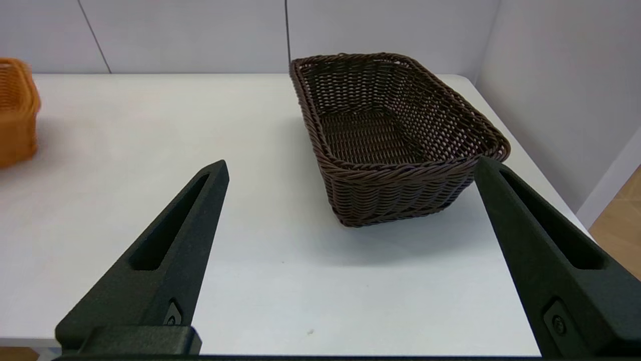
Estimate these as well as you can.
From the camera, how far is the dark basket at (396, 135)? Close to 0.475 metres.
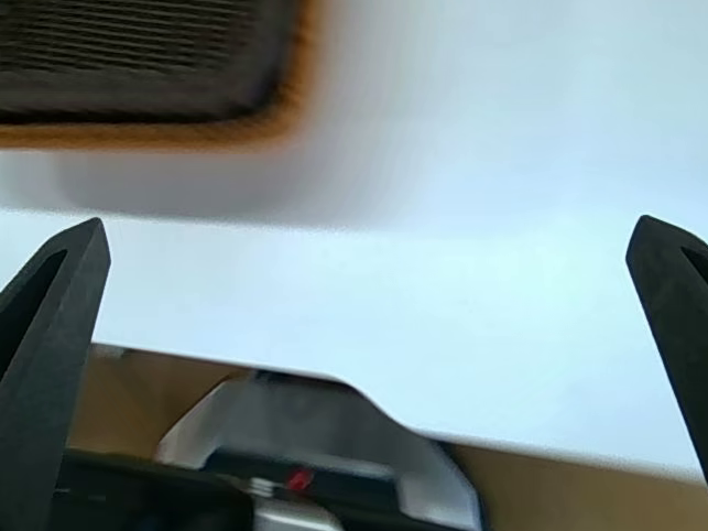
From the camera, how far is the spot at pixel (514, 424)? Close to 0.415 metres.
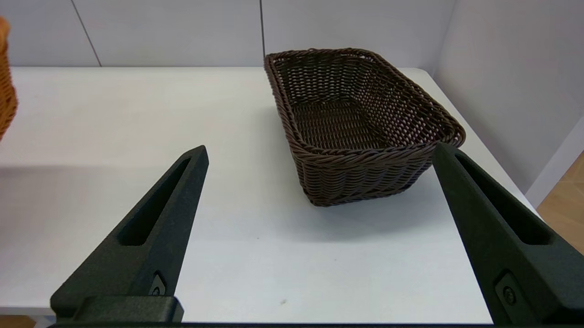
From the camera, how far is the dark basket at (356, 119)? Close to 0.486 metres.
